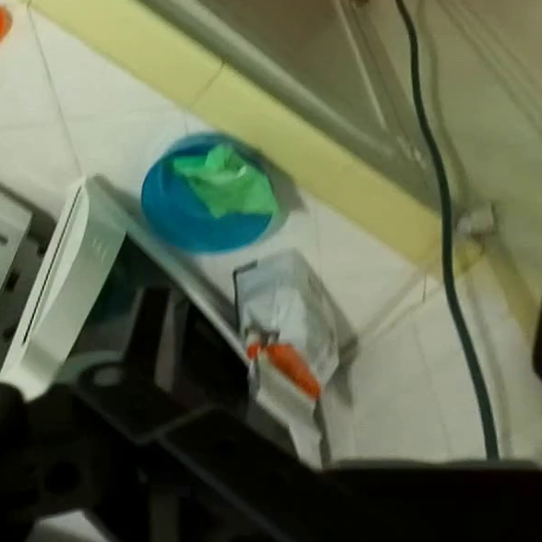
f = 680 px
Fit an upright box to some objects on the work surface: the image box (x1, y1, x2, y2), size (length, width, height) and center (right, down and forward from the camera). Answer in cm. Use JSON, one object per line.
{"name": "blue plastic bowl", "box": [141, 134, 273, 253], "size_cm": [11.7, 10.6, 2.2], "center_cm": [-6.2, -6.6, 64.2]}

